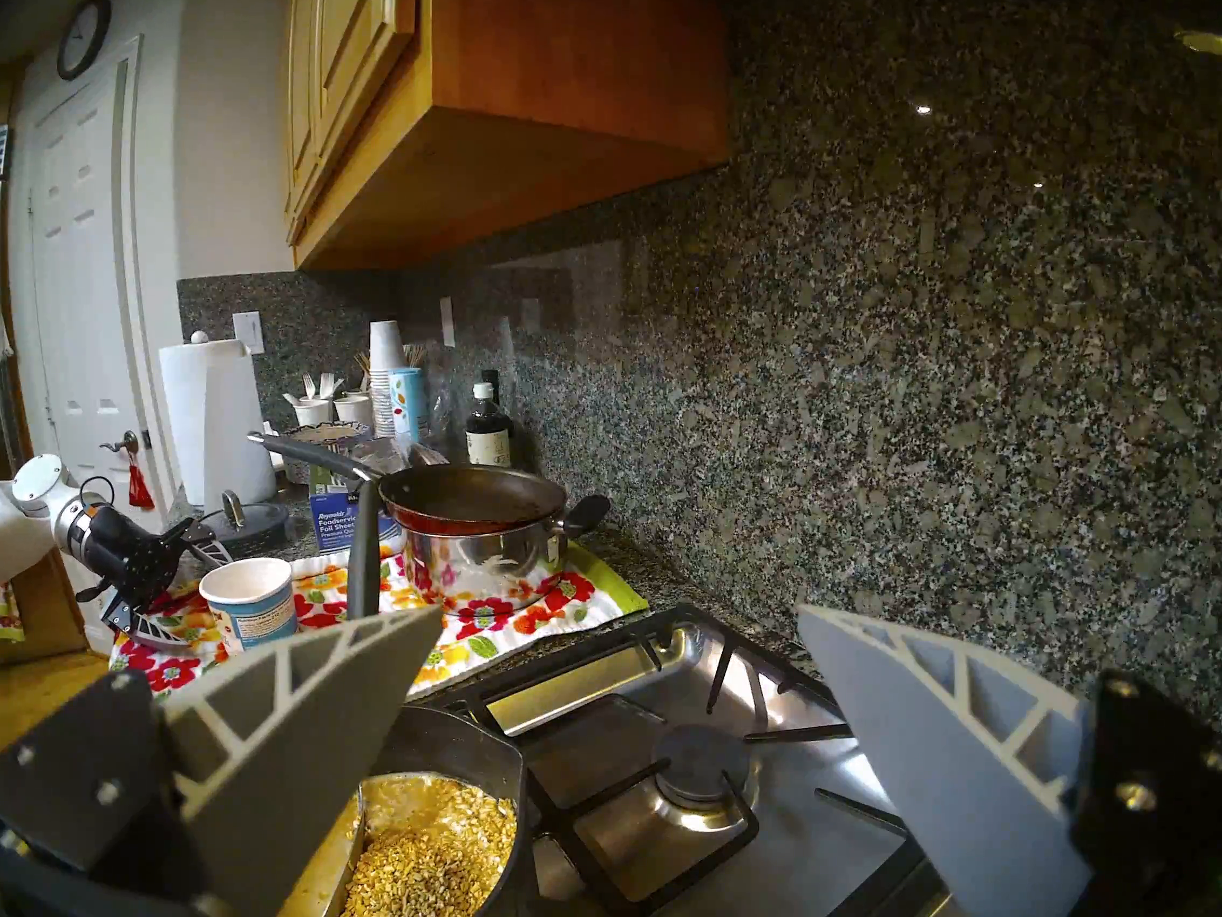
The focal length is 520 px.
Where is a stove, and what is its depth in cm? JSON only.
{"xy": [728, 858], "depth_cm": 27.4}
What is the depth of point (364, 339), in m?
1.503
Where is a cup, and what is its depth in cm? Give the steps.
Position in the image: (258, 608)
Opposite edges: (212, 615), (292, 588)
Size in pixels = √((292 - 212)² + (615 - 588)²) = 84 px
Physical size ≈ 7.8 cm
Distance from the camera = focal length · physical size / size in pixels = 520 · 7.8 / 84 = 48.3 cm
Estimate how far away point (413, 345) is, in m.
1.460
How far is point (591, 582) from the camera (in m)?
0.632
